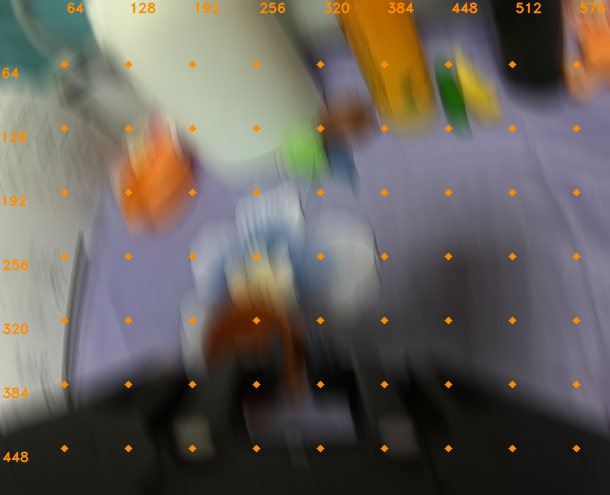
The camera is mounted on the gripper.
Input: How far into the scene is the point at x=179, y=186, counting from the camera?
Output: 34.9 centimetres
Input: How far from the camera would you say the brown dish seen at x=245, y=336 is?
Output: 17.7 centimetres
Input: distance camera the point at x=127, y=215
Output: 34.1 centimetres
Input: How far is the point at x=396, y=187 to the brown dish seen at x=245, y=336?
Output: 15.7 centimetres
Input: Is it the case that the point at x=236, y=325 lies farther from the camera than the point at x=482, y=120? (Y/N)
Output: N
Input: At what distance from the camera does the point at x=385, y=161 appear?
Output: 27.0 centimetres
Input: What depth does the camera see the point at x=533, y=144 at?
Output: 21.5 centimetres
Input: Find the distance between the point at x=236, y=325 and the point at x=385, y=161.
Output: 17.7 centimetres
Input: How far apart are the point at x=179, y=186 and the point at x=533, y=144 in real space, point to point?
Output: 33.6 centimetres
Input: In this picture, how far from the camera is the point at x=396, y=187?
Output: 25.5 centimetres
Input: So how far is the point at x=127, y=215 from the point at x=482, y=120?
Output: 35.8 centimetres
